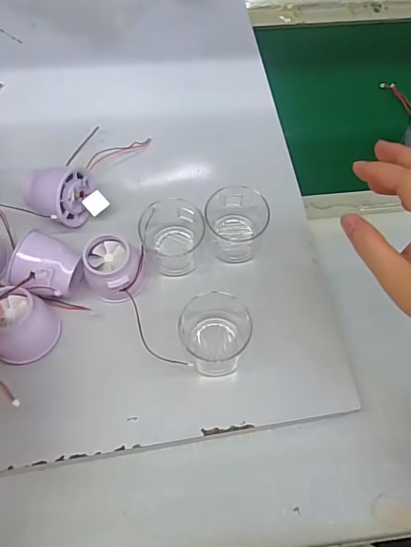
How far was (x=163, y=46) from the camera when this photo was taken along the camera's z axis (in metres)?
0.555

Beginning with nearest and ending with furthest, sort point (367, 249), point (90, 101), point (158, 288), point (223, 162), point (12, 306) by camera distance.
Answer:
1. point (367, 249)
2. point (12, 306)
3. point (158, 288)
4. point (223, 162)
5. point (90, 101)

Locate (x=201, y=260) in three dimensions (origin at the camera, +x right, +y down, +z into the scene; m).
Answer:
(-0.003, -0.013, 0.428)

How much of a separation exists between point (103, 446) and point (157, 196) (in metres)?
0.243

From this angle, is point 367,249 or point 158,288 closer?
point 367,249

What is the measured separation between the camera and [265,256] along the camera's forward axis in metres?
0.431

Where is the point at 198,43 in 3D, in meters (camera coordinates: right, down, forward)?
(-0.008, -0.307, 0.555)

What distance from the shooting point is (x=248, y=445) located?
0.375m

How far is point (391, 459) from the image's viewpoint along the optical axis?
0.366 metres

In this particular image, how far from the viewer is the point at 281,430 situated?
1.243 ft

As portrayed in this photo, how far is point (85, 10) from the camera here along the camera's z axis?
584 millimetres

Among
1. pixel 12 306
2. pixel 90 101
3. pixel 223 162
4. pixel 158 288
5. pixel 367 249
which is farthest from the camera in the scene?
pixel 90 101

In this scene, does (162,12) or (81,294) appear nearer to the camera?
(81,294)

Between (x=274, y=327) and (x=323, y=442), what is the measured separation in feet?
0.360

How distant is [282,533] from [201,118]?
1.424 feet

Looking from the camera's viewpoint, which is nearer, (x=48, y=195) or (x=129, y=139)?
(x=48, y=195)

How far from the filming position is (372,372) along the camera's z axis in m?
0.385

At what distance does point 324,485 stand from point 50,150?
0.446 m

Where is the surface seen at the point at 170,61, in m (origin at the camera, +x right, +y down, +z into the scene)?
(-0.045, -0.276, 0.546)

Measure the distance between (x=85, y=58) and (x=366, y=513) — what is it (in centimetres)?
59.5

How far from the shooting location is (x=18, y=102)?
1.665 ft

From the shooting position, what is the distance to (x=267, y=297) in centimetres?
41.9

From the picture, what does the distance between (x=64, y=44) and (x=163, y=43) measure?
0.430ft
